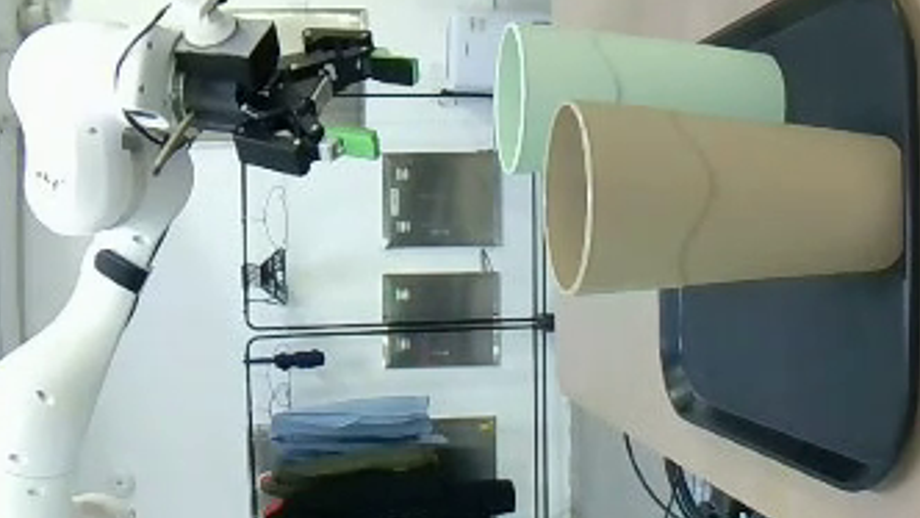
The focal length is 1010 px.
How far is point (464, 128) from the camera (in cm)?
457.6
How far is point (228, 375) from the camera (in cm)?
443.1
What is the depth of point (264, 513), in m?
4.326
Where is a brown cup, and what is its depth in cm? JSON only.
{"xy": [732, 209], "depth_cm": 41.3}
